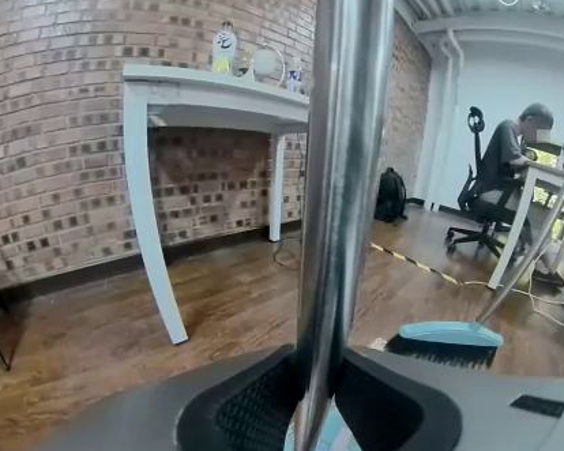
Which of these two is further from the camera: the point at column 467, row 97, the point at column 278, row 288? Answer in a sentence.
Checking the point at column 467, row 97 against the point at column 278, row 288, the farther from the camera turns out to be the point at column 467, row 97.
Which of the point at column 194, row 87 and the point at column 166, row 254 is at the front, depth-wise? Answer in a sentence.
In the comparison between the point at column 194, row 87 and the point at column 166, row 254, the closer to the camera is the point at column 194, row 87.
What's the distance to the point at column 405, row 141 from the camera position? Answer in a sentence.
Along the camera's viewing axis, the point at column 405, row 141 is 7.5 feet out.
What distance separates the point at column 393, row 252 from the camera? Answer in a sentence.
The estimated depth of the point at column 393, row 252 from the camera is 4.2 feet.
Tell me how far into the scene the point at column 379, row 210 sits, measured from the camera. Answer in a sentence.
The range from the camera to the point at column 379, row 210 is 6.4 feet.
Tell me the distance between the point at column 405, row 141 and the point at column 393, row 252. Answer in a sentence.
In the real scene, the point at column 405, row 141 and the point at column 393, row 252 are separated by 6.0 feet, point to point.
